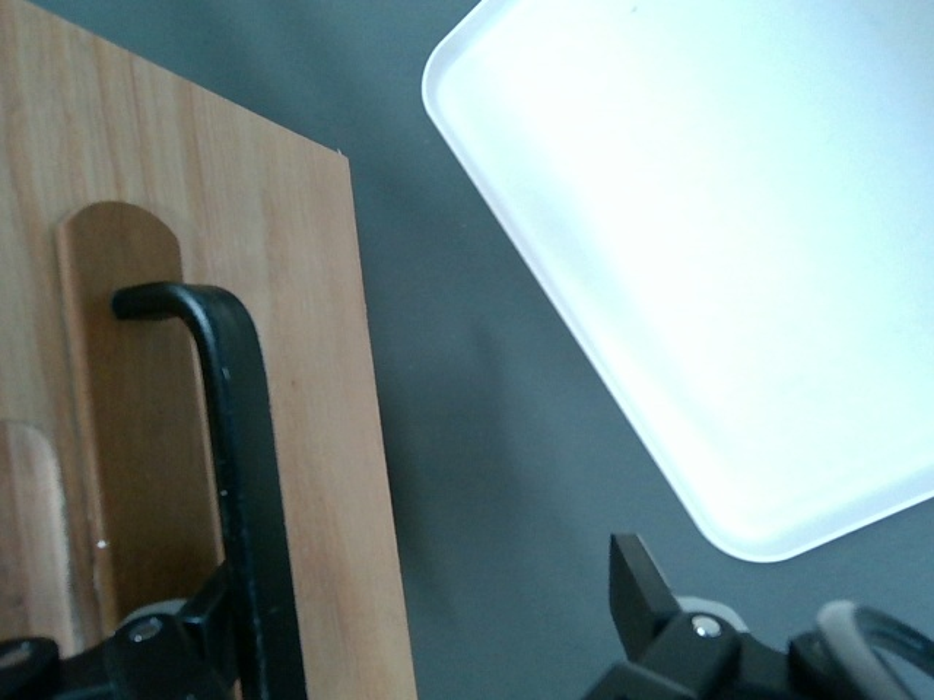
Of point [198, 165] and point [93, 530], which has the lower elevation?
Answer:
point [198, 165]
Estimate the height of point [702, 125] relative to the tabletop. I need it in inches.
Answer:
0.0
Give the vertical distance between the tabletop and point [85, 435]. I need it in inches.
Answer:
10.8
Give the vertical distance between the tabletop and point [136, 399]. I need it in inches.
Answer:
10.3
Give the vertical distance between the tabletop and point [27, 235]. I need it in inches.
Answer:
10.8
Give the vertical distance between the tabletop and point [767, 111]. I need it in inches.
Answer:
0.0
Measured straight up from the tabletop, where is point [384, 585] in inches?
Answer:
7.1
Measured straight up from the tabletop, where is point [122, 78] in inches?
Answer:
9.7
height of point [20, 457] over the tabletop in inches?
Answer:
11.1
